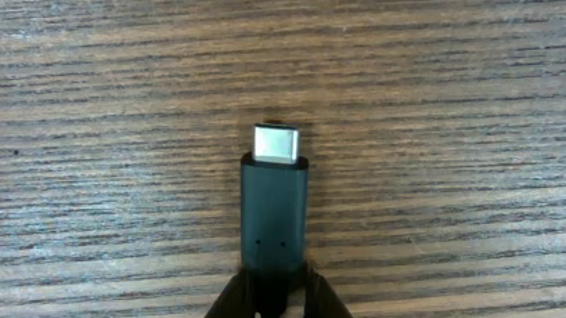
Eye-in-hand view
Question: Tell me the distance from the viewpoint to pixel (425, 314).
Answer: Approximately 10.2 cm.

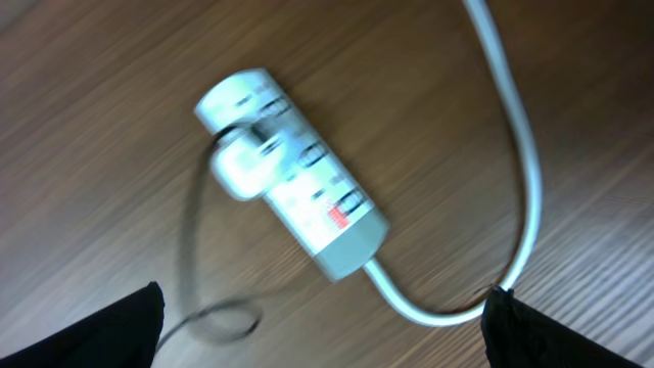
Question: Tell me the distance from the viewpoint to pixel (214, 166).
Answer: Approximately 32.4 cm.

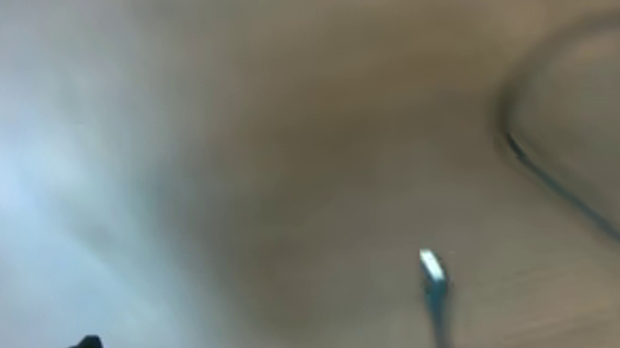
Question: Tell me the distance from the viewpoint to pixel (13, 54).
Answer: Approximately 53.3 cm.

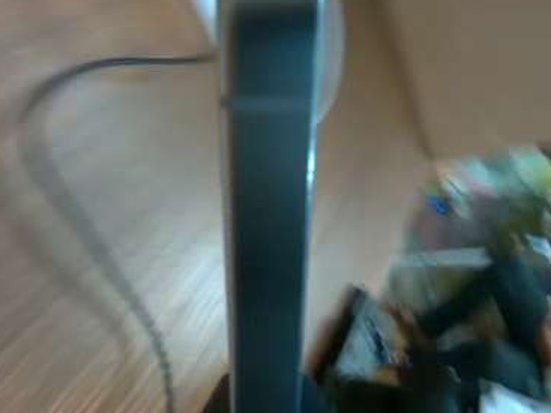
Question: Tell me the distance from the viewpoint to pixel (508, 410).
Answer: Approximately 41.3 cm.

